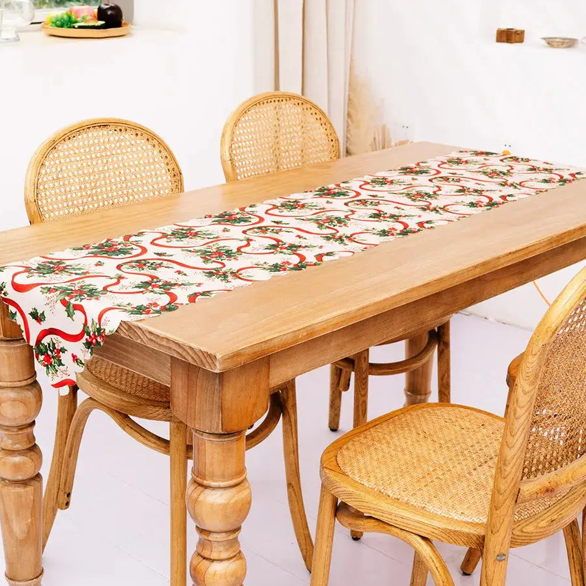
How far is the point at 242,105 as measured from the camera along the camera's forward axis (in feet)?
8.48

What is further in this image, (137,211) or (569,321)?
(137,211)

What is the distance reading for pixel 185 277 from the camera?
1.60 meters

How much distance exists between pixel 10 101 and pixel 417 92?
1.55 metres

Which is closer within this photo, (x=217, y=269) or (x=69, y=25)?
(x=217, y=269)

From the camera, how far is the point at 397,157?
258 centimetres

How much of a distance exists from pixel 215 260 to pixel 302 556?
80 centimetres

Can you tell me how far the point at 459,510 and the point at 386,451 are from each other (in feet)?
0.66

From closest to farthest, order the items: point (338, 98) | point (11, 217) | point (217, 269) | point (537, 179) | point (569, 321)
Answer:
1. point (569, 321)
2. point (217, 269)
3. point (537, 179)
4. point (11, 217)
5. point (338, 98)

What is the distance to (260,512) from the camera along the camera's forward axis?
7.76ft

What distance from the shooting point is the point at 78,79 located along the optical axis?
3.13 metres

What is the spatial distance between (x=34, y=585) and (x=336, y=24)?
2418 millimetres

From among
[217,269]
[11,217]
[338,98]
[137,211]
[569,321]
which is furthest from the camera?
[338,98]

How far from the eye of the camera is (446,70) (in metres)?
3.64

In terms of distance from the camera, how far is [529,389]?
1.31 m

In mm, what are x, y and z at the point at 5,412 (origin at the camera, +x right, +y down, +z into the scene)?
(-508, 210, 1726)

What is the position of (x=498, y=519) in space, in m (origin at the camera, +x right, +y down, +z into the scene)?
(0.30, 0.33, 1.41)

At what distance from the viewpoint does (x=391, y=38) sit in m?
3.76

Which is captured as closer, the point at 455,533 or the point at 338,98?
the point at 455,533

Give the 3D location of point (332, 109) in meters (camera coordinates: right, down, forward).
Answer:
(0.15, -0.69, 3.69)

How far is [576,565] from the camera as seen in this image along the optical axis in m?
1.74

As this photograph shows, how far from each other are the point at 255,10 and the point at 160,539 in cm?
197

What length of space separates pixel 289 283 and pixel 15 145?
1712 millimetres
